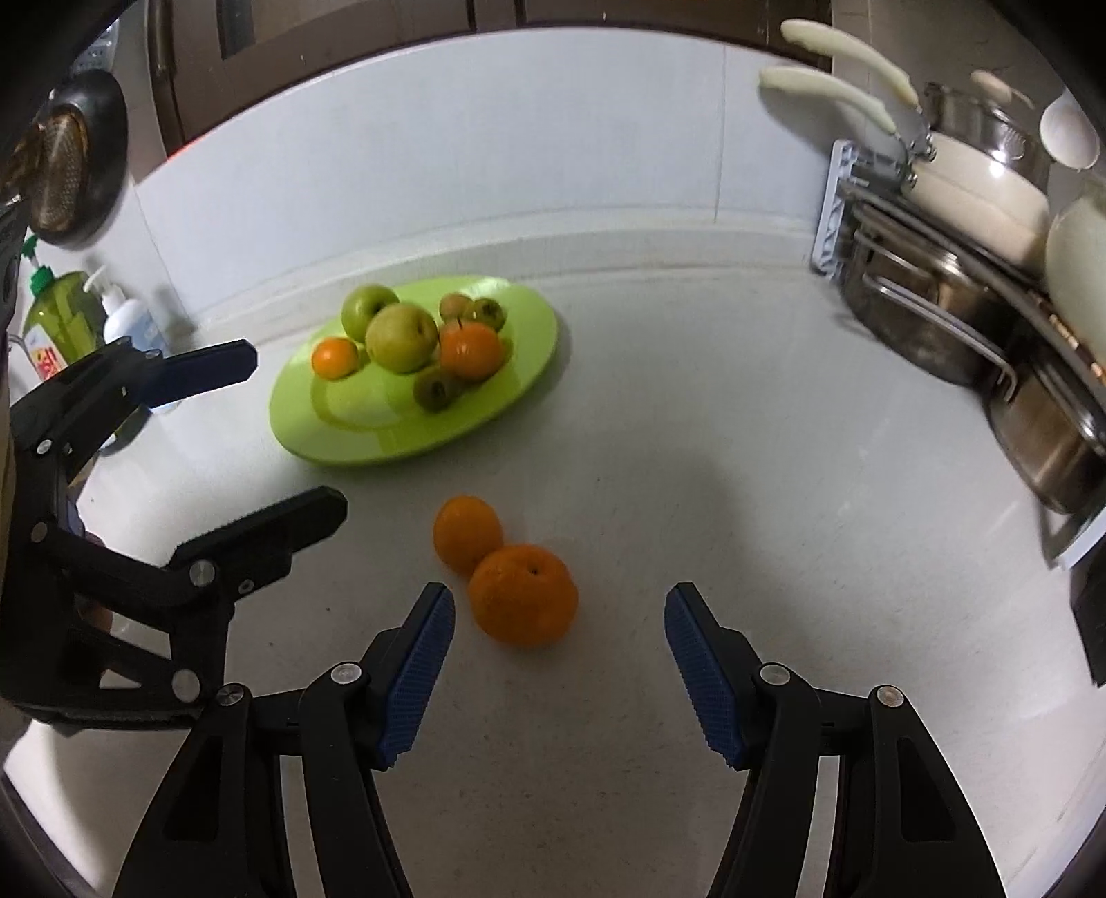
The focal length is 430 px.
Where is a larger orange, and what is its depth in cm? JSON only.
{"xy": [524, 597], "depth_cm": 15.0}
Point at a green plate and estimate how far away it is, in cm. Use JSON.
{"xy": [359, 419], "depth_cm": 26.2}
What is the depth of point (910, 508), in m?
0.194
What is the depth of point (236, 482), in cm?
24.2
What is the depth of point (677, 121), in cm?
27.7
